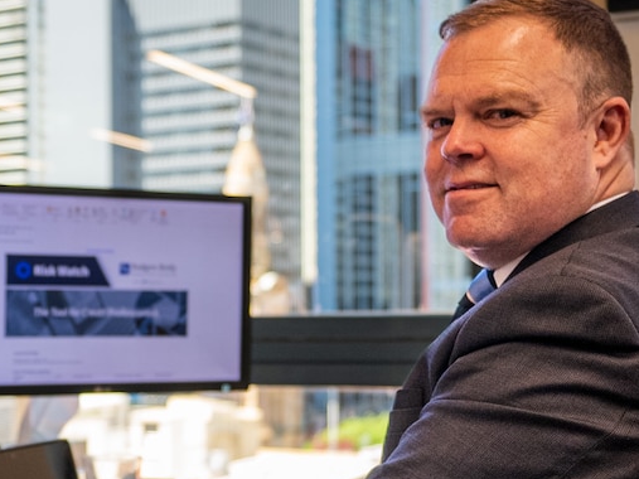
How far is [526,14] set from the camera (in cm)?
118

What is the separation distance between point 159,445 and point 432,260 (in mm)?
784

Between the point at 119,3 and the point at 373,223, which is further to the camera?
the point at 119,3

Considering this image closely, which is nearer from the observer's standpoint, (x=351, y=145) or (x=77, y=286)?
(x=77, y=286)

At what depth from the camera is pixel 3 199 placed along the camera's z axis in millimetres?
1730

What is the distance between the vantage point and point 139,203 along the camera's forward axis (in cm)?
182

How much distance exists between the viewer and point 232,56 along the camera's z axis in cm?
290

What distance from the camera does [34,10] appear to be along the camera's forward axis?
323 cm

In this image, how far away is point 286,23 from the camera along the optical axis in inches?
110

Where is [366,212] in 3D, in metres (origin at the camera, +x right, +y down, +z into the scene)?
(0.11, -0.07, 2.58)

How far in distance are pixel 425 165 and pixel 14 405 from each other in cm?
110

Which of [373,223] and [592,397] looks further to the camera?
[373,223]

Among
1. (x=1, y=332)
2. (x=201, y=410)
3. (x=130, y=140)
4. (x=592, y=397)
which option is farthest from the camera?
(x=130, y=140)

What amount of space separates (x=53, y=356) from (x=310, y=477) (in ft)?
2.83

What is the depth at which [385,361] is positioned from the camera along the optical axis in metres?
2.22

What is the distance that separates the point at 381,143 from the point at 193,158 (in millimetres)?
592

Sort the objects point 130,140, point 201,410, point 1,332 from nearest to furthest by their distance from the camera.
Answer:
point 1,332, point 201,410, point 130,140

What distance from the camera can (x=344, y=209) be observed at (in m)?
2.61

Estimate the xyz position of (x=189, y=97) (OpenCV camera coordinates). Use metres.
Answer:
(-0.37, -0.41, 2.94)

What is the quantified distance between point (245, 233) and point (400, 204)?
763 mm

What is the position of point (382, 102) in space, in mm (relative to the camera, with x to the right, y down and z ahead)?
(155, -338, 2578)

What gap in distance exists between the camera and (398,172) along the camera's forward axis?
8.43 ft

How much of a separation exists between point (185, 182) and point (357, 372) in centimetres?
89
